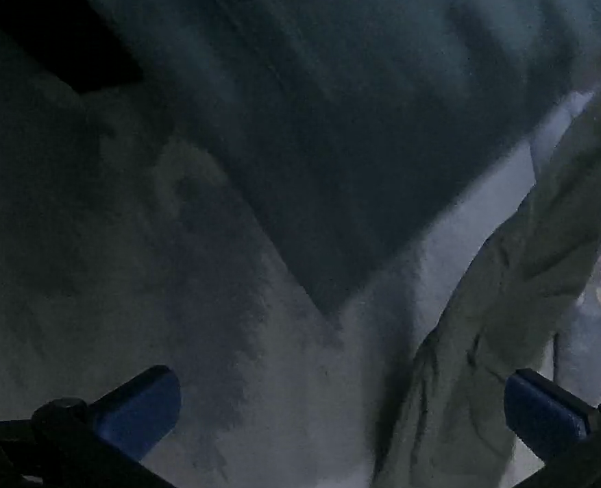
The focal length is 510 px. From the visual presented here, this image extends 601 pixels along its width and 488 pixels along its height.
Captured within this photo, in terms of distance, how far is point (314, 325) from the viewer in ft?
0.698

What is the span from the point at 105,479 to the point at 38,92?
109 mm

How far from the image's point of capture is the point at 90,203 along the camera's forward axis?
0.460 ft

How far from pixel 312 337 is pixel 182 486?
8.6cm

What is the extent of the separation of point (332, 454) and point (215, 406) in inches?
2.74

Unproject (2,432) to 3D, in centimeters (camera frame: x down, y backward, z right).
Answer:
(3.6, -8.3, -5.8)

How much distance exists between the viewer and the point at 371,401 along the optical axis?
0.238 meters

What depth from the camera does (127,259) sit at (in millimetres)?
148

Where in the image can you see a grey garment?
(508,278)

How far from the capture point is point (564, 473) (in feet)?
0.218

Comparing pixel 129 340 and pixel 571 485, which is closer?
pixel 571 485

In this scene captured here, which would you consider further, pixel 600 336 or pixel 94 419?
pixel 600 336

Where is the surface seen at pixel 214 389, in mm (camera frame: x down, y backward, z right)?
(48, -165, -29)

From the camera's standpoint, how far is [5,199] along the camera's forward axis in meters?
0.119

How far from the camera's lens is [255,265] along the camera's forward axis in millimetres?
191

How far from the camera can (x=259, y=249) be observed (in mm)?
194

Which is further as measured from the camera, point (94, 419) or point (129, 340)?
point (129, 340)
